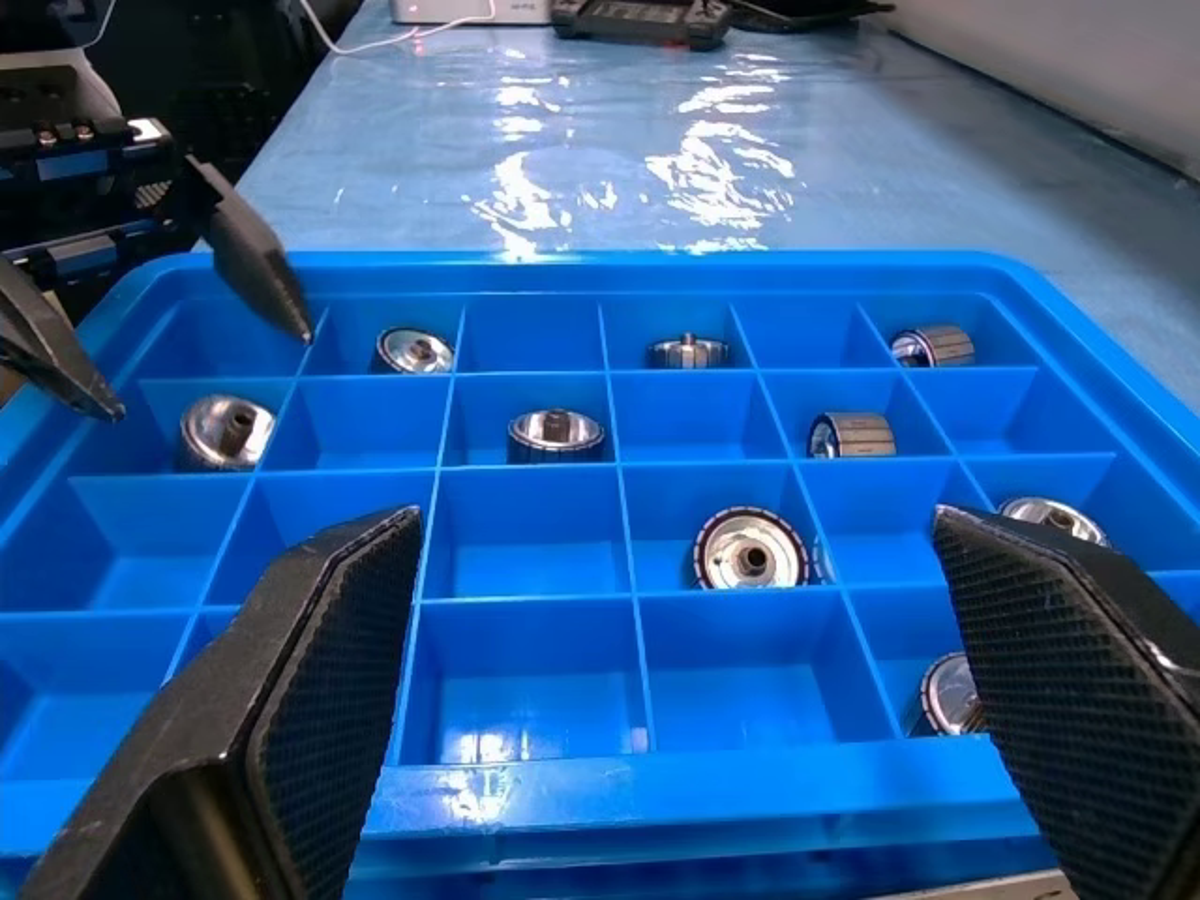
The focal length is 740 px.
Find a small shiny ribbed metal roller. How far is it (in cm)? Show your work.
Location: (689, 351)
Opposite edges: (649, 350), (728, 350)
Size in the image = 728 - 649 = 79 px
Real size ≈ 3.1 cm
Distance = focal length · real size / size in the image = 740 · 3.1 / 79 = 29.0 cm
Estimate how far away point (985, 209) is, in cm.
49.0
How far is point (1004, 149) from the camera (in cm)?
59.1
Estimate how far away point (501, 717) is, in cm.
19.4
